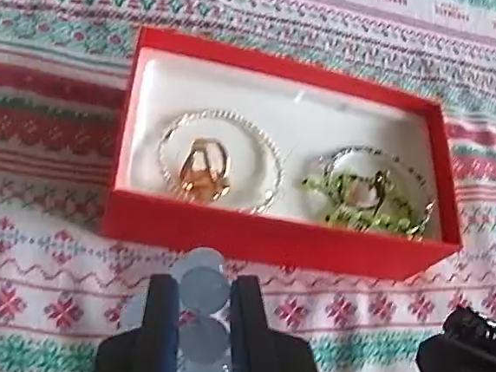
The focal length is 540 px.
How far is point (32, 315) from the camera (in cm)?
22.9
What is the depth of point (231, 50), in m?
0.274
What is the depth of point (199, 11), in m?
0.335
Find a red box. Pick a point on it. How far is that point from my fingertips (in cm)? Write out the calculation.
Where the fingertips would meet: pixel (199, 298), depth ≈ 13.1 cm
Red box: pixel (168, 221), depth ≈ 24.0 cm
Forward = object depth − fingertip depth = 24.0 − 13.1 = 10.9 cm
Right of the fingertips ≈ -1.4 cm
Down from the fingertips ≈ -0.7 cm
Straight-line distance = √(forward² + right² + down²) = √(10.9² + (-1.4)² + (-0.7)²) = 11.0 cm
